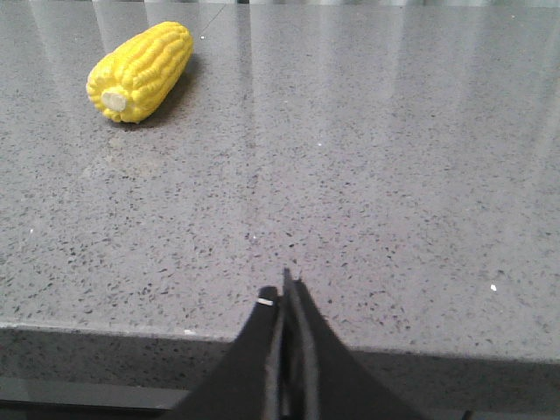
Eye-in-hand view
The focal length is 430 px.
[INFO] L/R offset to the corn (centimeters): left 10.5
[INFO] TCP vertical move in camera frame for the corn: up
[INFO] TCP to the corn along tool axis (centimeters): 21.3
